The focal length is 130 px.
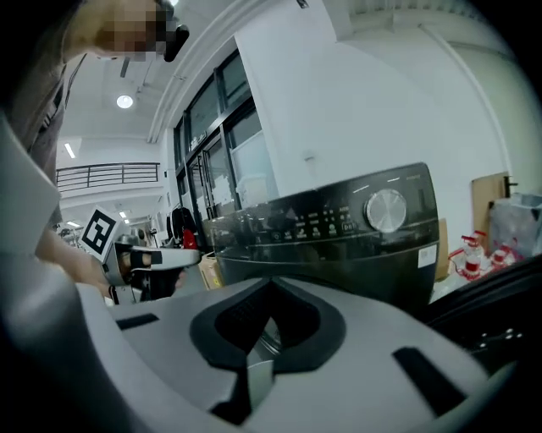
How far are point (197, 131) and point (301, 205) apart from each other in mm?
3687

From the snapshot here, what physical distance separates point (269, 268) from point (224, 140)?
2269 mm

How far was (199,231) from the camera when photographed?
293.3 centimetres

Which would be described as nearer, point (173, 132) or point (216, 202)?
point (216, 202)

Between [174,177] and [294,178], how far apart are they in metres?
4.002

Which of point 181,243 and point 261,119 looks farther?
point 181,243

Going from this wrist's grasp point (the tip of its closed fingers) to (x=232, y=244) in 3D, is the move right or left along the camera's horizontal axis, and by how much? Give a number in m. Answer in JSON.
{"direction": "left", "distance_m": 0.101}

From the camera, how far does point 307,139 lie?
977 mm

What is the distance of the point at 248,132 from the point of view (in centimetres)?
176.7

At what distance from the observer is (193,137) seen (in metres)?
2.748

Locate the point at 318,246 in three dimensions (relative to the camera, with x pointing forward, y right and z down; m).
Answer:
(0.214, 0.083, 0.056)

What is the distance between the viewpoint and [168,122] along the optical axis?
2.962 m

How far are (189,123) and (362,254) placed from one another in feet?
14.897

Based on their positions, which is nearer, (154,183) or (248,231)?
(248,231)

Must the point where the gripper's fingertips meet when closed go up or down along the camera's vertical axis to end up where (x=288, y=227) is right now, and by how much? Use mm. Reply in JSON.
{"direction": "up", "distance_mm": 28}

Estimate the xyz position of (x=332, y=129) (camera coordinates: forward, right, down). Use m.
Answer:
(0.851, 0.490, -0.680)

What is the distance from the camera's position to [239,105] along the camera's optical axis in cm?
158.2

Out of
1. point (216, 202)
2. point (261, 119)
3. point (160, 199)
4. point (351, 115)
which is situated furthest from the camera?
point (160, 199)

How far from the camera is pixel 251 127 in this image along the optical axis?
1.712 m

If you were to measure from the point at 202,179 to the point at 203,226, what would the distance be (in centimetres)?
110.9

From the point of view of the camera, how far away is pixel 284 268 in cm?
25.7

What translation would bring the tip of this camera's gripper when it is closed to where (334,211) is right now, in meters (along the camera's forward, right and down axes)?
(0.089, 0.110, -0.058)

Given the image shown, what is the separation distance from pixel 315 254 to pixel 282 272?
0.293 ft

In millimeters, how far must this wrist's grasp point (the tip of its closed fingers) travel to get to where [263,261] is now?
188

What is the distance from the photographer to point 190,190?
2.869 meters

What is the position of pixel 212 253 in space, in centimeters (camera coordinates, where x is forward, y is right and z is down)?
(147.6, -72.3, 48.3)

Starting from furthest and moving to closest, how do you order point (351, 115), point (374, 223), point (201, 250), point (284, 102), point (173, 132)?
point (173, 132), point (201, 250), point (284, 102), point (351, 115), point (374, 223)
